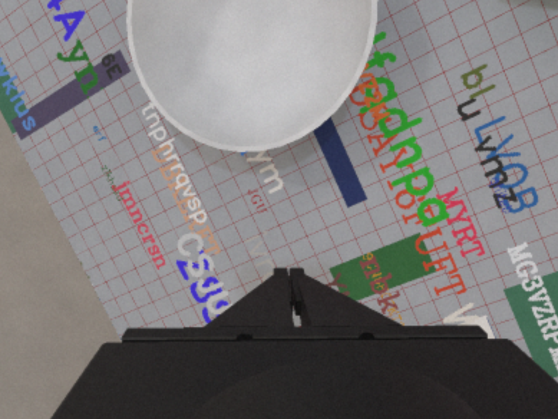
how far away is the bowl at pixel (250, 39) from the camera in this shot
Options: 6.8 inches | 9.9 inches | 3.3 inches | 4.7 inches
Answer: 9.9 inches
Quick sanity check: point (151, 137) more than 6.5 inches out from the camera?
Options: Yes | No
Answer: Yes
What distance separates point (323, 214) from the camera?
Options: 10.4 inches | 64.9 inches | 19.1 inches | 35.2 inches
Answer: 10.4 inches
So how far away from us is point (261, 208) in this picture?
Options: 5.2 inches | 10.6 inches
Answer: 10.6 inches
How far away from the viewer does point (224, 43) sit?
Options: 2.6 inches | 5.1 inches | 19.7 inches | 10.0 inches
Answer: 10.0 inches
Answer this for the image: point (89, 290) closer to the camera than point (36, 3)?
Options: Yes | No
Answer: No
